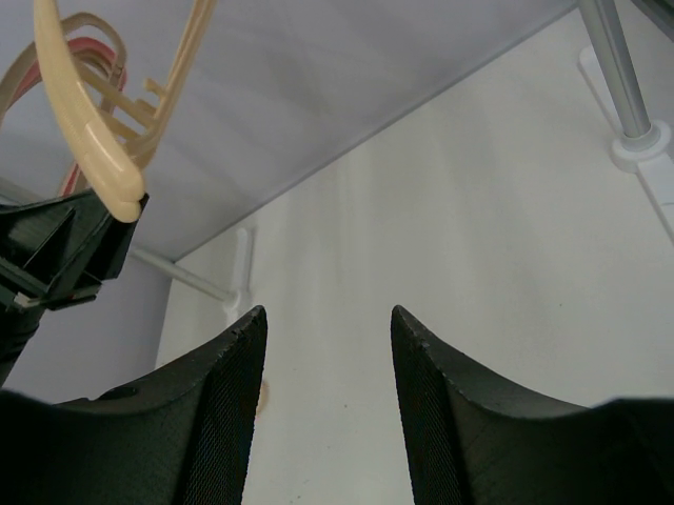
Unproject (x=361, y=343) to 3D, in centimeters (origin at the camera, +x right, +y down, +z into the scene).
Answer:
(3.7, 13.1, 62.0)

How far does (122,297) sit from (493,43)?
1.000 m

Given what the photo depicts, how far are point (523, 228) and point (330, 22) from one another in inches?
17.87

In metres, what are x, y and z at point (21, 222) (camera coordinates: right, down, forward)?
(-0.211, -0.022, 0.273)

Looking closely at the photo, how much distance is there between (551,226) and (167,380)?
20.83 inches

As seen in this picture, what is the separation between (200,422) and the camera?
0.074 m

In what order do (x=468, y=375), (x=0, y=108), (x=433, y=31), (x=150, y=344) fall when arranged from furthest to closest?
(x=150, y=344) > (x=433, y=31) > (x=0, y=108) > (x=468, y=375)

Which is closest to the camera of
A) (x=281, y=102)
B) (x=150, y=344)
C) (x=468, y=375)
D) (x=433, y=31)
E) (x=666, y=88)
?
(x=468, y=375)

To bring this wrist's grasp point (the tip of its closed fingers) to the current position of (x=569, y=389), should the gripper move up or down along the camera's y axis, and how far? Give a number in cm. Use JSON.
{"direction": "down", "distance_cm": 11.9}

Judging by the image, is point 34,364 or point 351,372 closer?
point 351,372

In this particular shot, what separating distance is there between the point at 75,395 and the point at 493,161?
938mm

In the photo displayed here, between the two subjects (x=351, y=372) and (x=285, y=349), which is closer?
(x=351, y=372)

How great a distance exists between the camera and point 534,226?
526mm

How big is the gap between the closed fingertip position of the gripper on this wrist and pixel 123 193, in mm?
152

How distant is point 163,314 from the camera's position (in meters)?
1.110

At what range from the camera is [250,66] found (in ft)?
2.391

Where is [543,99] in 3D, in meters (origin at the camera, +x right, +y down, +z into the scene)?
(0.306, -0.232, 0.604)

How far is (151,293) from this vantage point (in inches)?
43.62

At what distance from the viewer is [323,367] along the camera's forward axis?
645mm

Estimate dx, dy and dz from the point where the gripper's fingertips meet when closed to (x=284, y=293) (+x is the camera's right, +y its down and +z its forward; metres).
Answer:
(-0.095, 0.050, 0.637)

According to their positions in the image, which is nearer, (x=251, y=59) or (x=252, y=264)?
(x=251, y=59)

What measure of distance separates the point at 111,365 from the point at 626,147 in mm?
1051

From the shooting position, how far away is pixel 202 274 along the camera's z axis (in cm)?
102.8

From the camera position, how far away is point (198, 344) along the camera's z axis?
0.895 m

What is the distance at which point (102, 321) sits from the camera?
98.0 centimetres

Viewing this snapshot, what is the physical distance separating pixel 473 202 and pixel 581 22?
32.8 centimetres

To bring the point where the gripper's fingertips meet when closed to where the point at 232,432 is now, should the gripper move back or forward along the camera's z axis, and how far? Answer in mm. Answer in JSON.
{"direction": "back", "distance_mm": 52}
